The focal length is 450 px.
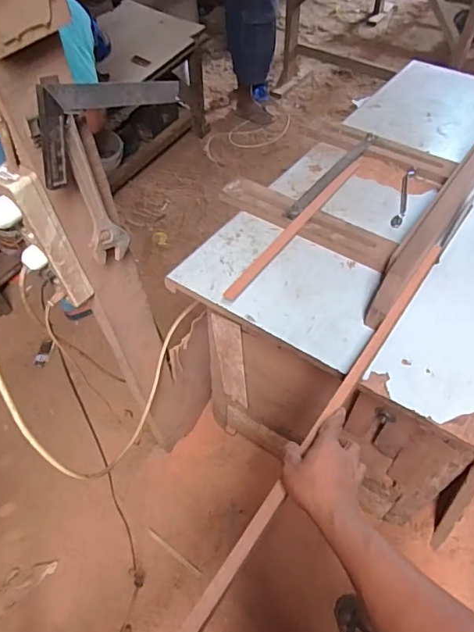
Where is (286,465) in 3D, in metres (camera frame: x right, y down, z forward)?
(0.059, 0.177, 0.527)

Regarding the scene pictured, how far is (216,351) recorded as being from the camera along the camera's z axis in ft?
3.65

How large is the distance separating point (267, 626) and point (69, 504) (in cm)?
70.3

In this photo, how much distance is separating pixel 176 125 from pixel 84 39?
1.04m

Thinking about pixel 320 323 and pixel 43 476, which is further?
pixel 43 476

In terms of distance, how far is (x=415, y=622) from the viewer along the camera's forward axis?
0.37 m

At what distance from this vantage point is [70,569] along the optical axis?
1.28 m

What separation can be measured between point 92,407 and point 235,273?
0.95 meters

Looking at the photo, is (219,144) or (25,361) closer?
(25,361)

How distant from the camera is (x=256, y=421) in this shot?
4.085 feet

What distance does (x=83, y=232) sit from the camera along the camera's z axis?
2.184 ft

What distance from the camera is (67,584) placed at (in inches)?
49.36

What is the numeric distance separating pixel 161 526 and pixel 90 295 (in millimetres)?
866

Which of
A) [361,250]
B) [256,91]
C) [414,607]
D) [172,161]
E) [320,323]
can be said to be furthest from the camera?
[256,91]

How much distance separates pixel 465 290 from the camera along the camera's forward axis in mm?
822

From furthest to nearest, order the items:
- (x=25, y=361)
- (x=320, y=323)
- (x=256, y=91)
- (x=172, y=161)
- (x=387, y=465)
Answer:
(x=256, y=91) → (x=172, y=161) → (x=25, y=361) → (x=387, y=465) → (x=320, y=323)

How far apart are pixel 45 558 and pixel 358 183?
137.7 cm

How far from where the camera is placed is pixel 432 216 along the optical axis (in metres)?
0.82

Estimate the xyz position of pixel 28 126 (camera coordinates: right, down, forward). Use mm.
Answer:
(-232, -211, 505)

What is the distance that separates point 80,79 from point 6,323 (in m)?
1.07

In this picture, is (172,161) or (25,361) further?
(172,161)

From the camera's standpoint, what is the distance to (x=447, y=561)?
116.5cm

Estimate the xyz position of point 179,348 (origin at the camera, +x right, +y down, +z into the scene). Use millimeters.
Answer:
(-137, 78, 1060)
